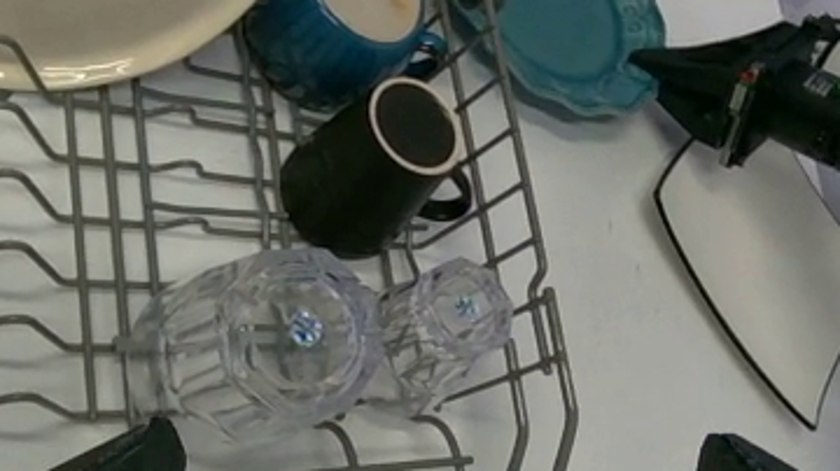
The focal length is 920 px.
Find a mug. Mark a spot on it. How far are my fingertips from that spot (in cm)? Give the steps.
Where the fingertips would meet: at (436, 448), depth ~ 14.9 cm
Mug: at (360, 180), depth ~ 41.8 cm
Forward = object depth - fingertip depth = 41.8 - 14.9 = 26.9 cm
Right of the fingertips ~ -4.5 cm
Down from the fingertips ~ -9.0 cm
Distance = sqrt(forward**2 + right**2 + down**2) = sqrt(26.9**2 + (-4.5)**2 + (-9.0)**2) = 28.7 cm
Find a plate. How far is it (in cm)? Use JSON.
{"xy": [577, 12], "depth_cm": 65.5}
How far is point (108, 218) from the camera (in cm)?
40.7
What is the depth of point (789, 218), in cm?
74.6
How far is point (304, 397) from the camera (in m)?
0.339
